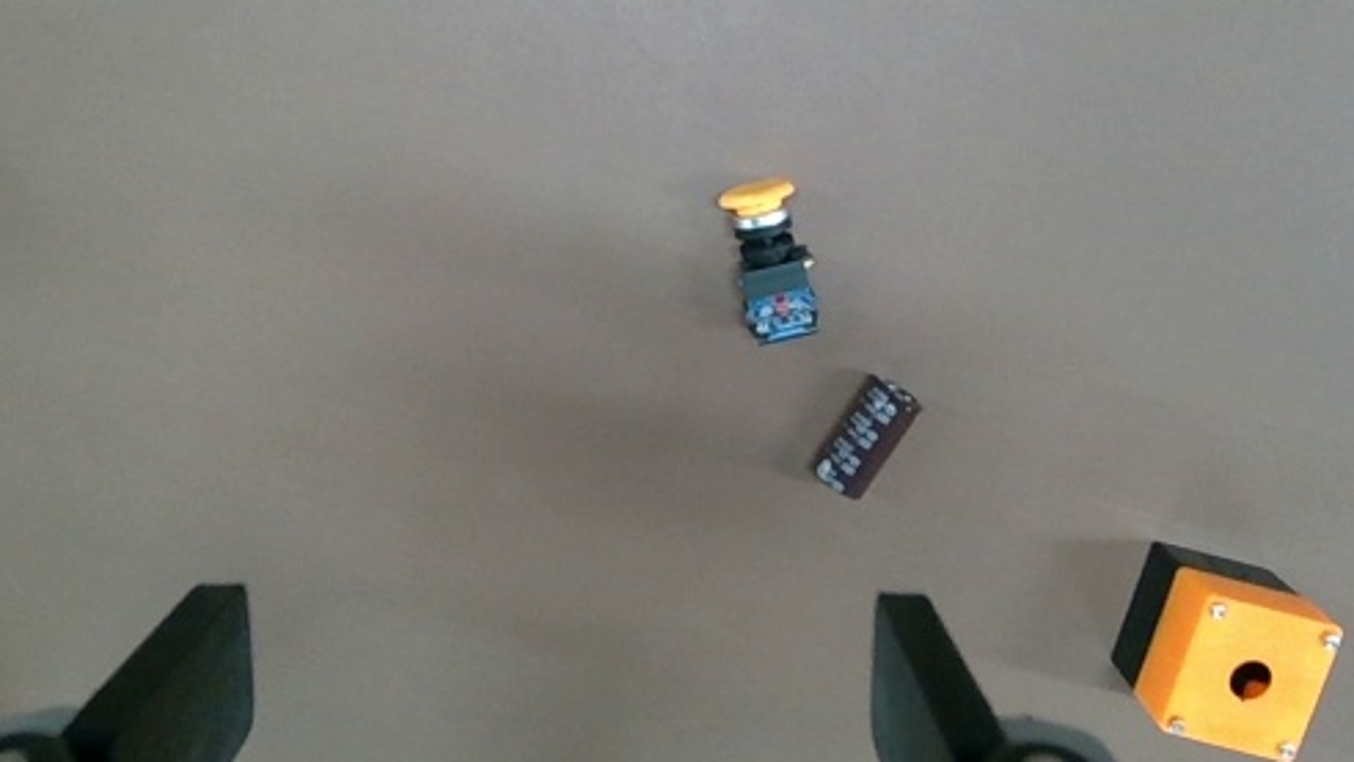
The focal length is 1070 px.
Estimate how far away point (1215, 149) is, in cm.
55.6
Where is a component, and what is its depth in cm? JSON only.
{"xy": [1226, 653], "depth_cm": 53.4}
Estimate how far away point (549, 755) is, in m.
0.616
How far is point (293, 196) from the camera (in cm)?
56.9
